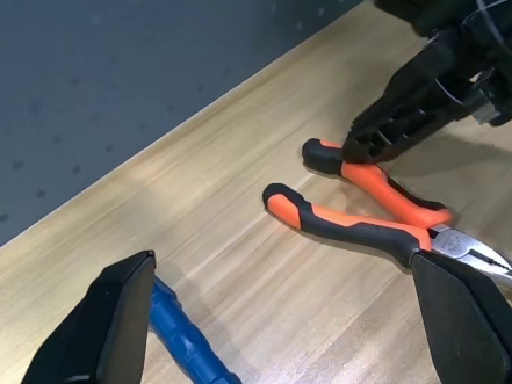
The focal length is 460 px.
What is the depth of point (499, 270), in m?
0.22
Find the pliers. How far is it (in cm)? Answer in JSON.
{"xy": [456, 245], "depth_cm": 23.4}
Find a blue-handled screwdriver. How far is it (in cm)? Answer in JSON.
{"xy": [192, 348], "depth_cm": 21.5}
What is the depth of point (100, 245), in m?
0.27
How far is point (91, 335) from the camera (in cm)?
8.8
